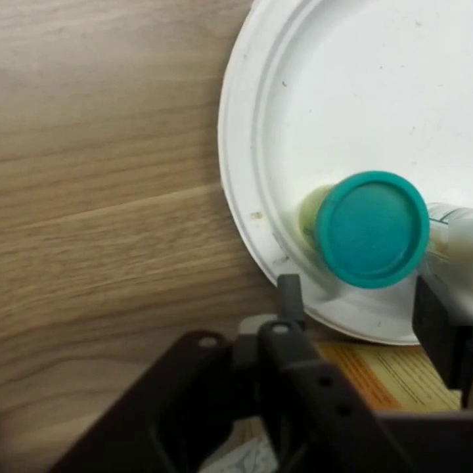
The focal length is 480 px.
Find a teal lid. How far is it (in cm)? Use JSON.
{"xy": [372, 221], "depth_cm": 20.4}
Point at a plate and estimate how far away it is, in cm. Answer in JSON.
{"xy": [459, 94], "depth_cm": 25.4}
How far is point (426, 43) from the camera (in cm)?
24.6
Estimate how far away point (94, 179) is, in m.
0.23
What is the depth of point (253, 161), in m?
0.22
